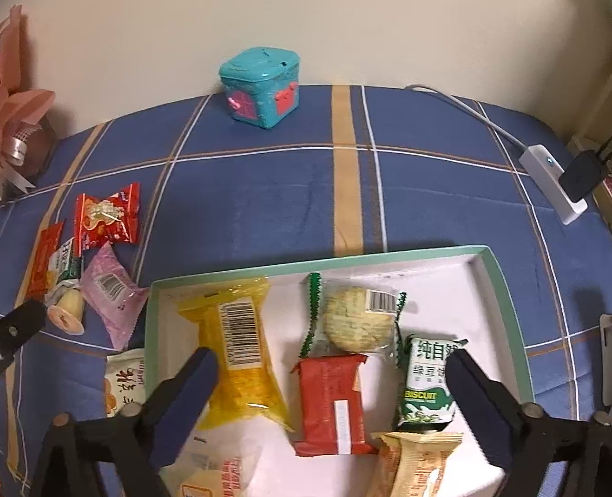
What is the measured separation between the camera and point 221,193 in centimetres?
28.4

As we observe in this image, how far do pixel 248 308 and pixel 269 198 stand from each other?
12.8 centimetres

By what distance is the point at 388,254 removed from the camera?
21.2cm

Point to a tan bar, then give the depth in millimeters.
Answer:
[405, 484], 122 millimeters

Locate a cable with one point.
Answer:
[508, 137]

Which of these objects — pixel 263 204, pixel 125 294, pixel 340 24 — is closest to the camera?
pixel 125 294

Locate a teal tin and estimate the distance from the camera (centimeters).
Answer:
[260,86], 27.5 centimeters

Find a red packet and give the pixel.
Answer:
[333, 404]

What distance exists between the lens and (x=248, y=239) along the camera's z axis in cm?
25.6

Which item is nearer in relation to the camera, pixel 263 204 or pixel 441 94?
pixel 263 204

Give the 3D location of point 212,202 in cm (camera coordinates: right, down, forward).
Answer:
(-9.6, -4.8, 27.9)

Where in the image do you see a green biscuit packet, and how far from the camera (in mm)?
(425, 386), 165 mm

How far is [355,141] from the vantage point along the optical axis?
0.312 metres

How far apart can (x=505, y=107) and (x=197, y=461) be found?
25.25 inches

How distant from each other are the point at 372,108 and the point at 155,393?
0.386 metres

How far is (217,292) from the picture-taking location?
21.3 cm

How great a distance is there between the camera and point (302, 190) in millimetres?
280

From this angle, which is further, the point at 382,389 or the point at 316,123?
the point at 316,123

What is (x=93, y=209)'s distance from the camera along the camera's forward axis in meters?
0.236

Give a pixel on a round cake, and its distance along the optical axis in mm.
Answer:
(356, 319), 195 mm

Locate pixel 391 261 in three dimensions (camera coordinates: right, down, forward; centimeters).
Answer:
(6.8, 1.0, 22.0)

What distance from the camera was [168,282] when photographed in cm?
21.1

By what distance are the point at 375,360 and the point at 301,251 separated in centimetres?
11.1
